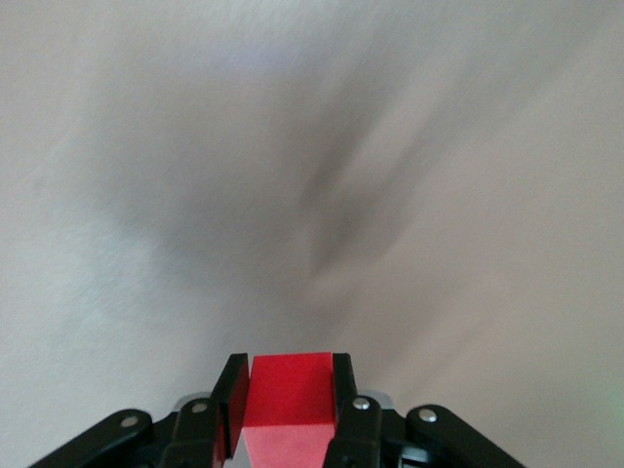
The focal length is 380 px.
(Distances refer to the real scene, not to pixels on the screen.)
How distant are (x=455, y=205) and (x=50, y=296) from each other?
0.779 ft

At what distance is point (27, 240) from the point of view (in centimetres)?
19.5

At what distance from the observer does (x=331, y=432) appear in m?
0.135

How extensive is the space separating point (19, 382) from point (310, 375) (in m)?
0.211

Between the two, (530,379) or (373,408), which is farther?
(530,379)

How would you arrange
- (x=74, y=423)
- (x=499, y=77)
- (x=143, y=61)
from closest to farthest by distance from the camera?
(x=143, y=61) < (x=499, y=77) < (x=74, y=423)

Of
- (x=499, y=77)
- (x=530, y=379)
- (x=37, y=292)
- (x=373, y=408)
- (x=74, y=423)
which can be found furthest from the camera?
(x=530, y=379)

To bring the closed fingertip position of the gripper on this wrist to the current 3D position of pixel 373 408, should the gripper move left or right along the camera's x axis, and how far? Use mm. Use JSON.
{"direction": "right", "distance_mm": 29}

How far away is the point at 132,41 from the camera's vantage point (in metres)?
0.159

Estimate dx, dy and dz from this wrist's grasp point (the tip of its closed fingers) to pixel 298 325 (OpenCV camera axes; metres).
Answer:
(0.001, -0.002, 0.081)

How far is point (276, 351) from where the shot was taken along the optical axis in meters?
0.253

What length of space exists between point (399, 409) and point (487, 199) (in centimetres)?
18.2

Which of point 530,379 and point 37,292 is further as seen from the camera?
point 530,379

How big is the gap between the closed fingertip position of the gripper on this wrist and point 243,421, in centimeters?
3.2

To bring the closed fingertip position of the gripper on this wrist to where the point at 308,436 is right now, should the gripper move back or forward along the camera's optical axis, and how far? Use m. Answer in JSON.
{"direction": "back", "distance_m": 0.028}

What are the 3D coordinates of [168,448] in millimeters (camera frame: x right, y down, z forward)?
(-35, 51, 90)

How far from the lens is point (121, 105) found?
0.170m

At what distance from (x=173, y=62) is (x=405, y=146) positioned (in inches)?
4.63

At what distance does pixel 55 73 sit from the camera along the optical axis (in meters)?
0.161

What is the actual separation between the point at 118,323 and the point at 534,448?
0.378 m

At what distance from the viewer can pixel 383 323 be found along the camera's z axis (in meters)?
0.253

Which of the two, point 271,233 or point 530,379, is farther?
point 530,379

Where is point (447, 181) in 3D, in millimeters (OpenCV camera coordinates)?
(74, -30, 208)

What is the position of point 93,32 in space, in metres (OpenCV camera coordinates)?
(-0.092, -0.085, 0.156)

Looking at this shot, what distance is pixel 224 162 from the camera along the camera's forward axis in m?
0.189

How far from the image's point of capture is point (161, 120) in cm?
17.5

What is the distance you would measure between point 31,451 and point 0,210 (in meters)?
0.196
